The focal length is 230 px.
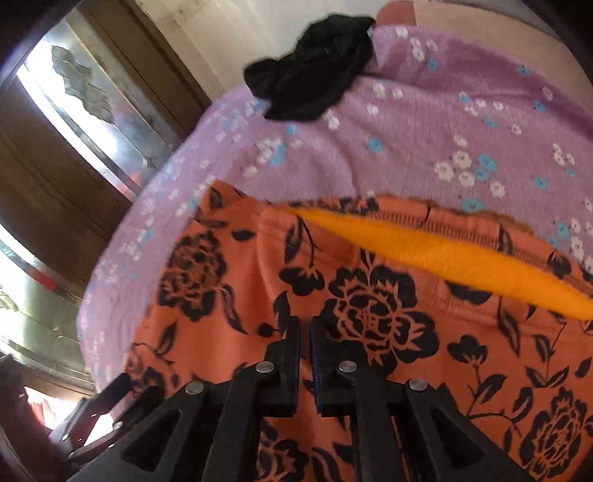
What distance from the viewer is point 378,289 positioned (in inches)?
4.72

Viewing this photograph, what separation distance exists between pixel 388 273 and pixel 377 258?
11 millimetres

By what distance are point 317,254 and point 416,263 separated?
60 millimetres

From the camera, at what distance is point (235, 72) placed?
721 millimetres

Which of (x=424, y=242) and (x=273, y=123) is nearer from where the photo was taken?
(x=424, y=242)

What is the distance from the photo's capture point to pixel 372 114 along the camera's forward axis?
0.270 metres

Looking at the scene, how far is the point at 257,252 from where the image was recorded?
145 mm

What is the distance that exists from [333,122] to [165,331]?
336mm

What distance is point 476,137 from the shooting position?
188 millimetres

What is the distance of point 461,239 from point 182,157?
1.892ft

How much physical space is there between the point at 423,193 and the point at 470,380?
0.157 meters

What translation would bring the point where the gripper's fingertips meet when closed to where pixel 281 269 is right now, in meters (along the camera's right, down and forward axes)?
(-0.012, -0.031, 0.003)

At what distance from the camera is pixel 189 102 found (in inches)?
29.48

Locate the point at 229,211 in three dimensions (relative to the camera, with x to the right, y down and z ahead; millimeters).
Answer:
(-55, -37, 169)

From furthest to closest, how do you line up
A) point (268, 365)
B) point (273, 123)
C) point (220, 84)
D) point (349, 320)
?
point (220, 84)
point (273, 123)
point (349, 320)
point (268, 365)

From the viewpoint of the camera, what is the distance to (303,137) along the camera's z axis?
295mm

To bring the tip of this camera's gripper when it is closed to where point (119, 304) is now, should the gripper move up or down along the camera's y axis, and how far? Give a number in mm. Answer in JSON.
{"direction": "down", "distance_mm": 34}

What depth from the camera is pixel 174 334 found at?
138 mm

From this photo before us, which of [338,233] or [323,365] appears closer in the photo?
[323,365]

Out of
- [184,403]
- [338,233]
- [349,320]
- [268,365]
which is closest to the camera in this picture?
[184,403]

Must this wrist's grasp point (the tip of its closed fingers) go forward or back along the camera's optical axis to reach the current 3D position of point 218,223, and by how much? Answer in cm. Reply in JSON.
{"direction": "forward", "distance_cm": 3.7}

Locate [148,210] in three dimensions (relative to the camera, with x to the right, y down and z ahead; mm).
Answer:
(-313, -101, 386)

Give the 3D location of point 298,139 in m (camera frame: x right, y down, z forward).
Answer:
(-0.001, -0.172, 0.295)

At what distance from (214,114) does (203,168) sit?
0.305 m

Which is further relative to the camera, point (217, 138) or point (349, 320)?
point (217, 138)

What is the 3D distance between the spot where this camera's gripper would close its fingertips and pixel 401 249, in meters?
0.075

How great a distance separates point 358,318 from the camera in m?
0.114
